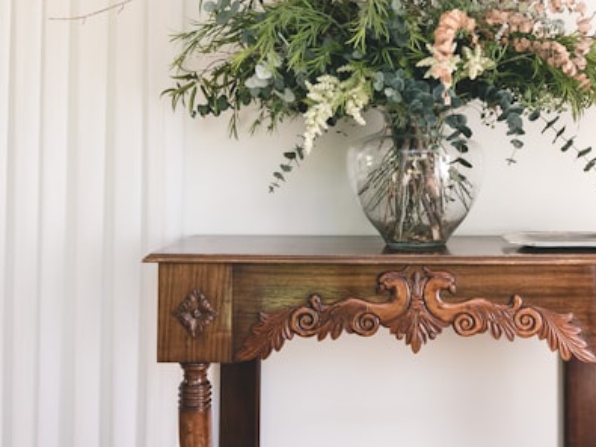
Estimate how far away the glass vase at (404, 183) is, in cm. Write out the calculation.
Edge pixels: (353, 191), (476, 191)
Physical span ≈ 28.8 cm
Span in the image = 476 - 353 = 123 px
Focal length ≈ 930 px
Distance = focal length · physical span / span in the image = 930 · 28.8 / 123 = 217.8 cm
